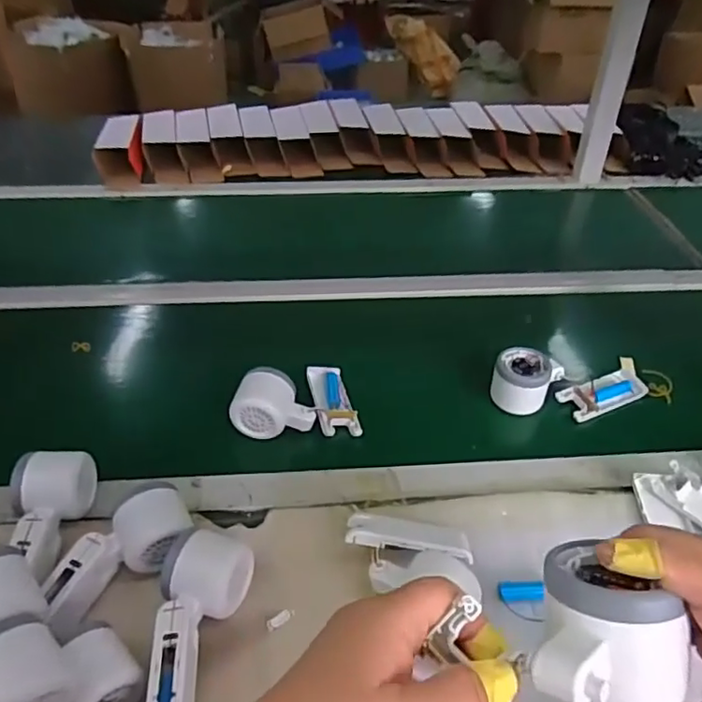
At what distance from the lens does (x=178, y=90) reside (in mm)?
2285

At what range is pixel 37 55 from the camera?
2.014m

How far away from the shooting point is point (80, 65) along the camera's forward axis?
2.054 metres

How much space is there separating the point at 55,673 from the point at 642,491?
0.485 meters

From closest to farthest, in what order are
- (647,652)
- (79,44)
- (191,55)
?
(647,652) → (79,44) → (191,55)

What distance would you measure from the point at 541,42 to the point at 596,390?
7.703 feet

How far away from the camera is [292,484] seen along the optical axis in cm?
55.8

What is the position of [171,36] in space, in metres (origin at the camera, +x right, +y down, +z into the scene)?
(-0.684, -1.199, 2.266)

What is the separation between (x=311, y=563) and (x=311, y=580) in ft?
0.049

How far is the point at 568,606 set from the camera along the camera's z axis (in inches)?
9.90

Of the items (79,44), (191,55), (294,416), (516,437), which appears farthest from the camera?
(191,55)

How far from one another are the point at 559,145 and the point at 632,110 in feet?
0.958

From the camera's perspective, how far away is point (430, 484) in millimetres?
566

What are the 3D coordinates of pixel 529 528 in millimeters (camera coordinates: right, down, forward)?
(155, 154, 517)

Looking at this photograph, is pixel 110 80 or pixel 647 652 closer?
pixel 647 652

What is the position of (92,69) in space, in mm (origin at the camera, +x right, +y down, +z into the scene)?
(-910, -989, 2087)

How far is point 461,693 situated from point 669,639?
0.094 meters

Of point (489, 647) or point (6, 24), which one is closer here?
point (489, 647)

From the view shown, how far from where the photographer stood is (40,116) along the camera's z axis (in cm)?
205.1

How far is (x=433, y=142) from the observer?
1.090 metres

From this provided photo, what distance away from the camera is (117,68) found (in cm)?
213.2

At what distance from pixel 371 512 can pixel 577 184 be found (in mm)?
788

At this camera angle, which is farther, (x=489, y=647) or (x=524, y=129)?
(x=524, y=129)
